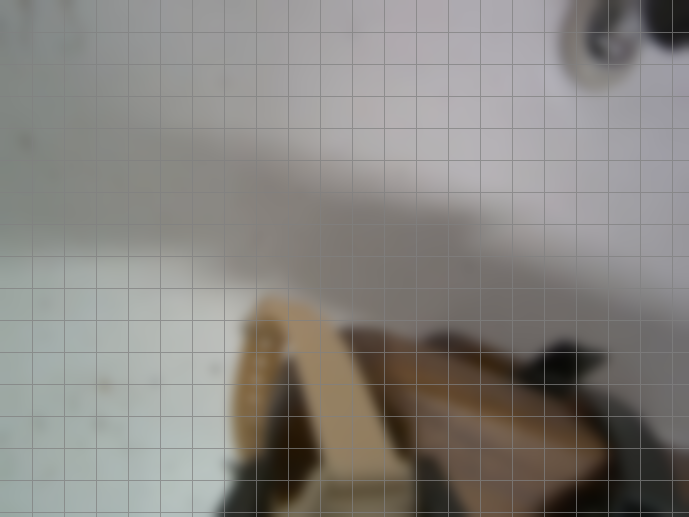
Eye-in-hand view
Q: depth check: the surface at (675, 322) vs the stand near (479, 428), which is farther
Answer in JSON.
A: {"result": "surface at (675, 322)"}
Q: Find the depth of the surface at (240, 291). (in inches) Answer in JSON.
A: {"result_in": 6.8}
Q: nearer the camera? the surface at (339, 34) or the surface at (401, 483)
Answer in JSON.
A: {"result": "surface at (401, 483)"}
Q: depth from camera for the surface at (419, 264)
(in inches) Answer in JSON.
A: {"result_in": 7.3}
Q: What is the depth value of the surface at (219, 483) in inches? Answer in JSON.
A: {"result_in": 7.1}
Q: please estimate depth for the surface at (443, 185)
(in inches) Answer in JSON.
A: {"result_in": 7.3}
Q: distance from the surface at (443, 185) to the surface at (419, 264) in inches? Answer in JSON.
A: {"result_in": 1.4}
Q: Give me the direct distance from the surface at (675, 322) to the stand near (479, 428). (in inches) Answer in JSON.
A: {"result_in": 7.1}
